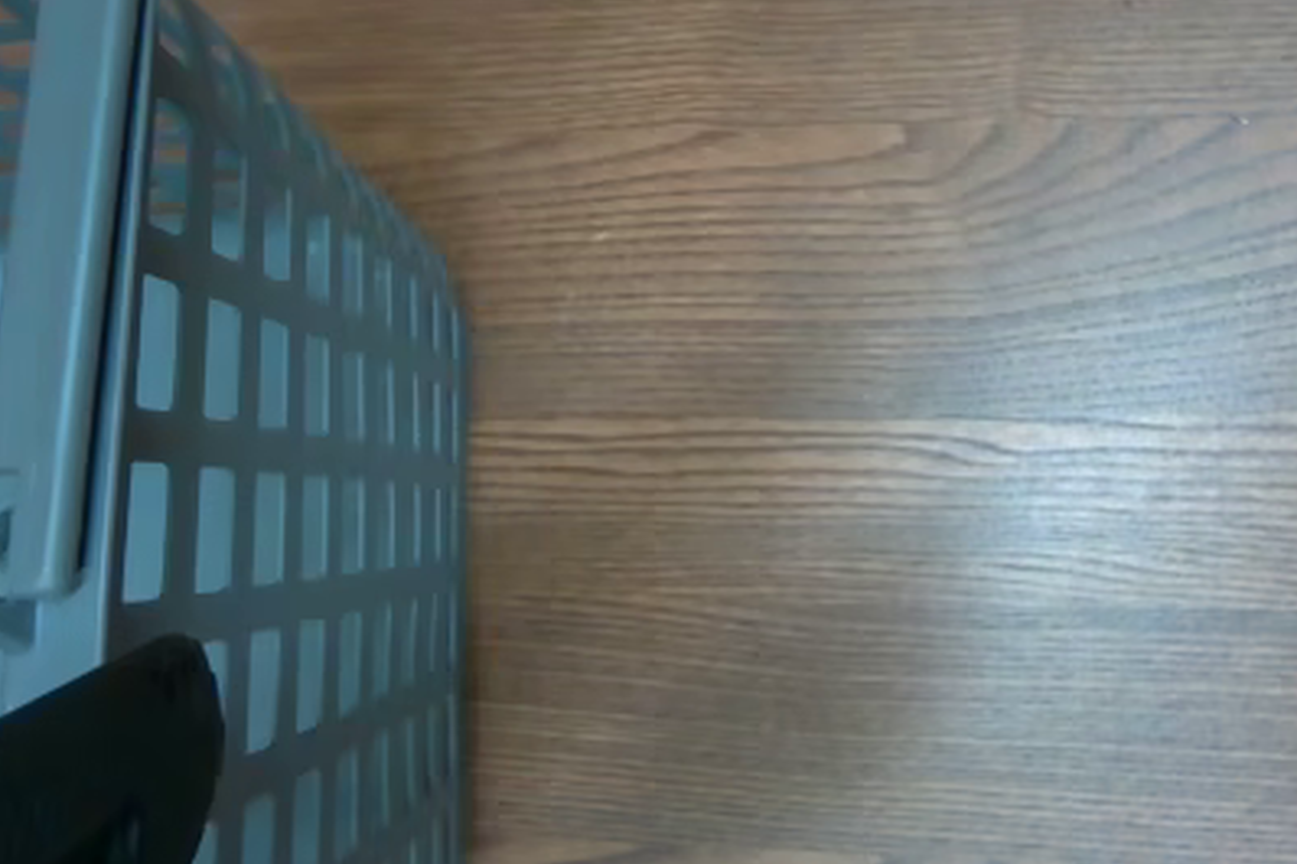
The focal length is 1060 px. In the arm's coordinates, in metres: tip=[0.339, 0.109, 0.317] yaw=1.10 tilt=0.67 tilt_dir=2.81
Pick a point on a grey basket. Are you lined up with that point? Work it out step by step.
Grey basket: at (96, 347)
Where the gripper would land, going straight down: (851, 577)
Error right in the image ≈ -0.106 m
Error up in the image ≈ 0.041 m
Image right, in the arm's axes = (cos(yaw), sin(yaw)) = (cos(1.10), sin(1.10)) = (0.454, 0.891)
Image up, in the arm's axes = (-sin(yaw), cos(yaw)) = (-0.891, 0.454)
Move = error right × image right + error up × image up = -0.106 × (0.454, 0.891) + 0.041 × (-0.891, 0.454) = (-0.085, -0.076) m
Goal = tip + move = (0.339, 0.109) + (-0.085, -0.076) = (0.254, 0.033) m
Length of the move = √((-0.085)² + (-0.076)²) = 0.114 m
Lined up (within 0.02 m)? 0.114 ≥ 0.02, so no
